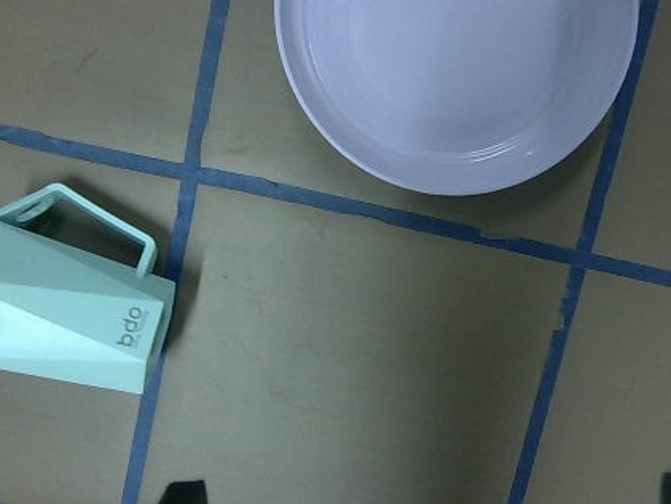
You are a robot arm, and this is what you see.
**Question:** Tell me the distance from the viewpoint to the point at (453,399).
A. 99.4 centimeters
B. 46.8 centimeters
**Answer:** B. 46.8 centimeters

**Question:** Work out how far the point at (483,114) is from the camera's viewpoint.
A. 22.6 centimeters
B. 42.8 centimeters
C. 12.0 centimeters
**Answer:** B. 42.8 centimeters

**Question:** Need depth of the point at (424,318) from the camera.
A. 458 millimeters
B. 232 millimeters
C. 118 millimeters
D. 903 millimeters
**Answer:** A. 458 millimeters

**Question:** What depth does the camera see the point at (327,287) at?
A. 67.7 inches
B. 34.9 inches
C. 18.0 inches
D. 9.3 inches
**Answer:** C. 18.0 inches

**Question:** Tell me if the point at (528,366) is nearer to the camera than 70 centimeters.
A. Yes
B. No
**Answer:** A. Yes

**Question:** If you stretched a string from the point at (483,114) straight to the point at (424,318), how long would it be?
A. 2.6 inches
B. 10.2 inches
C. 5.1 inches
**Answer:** C. 5.1 inches

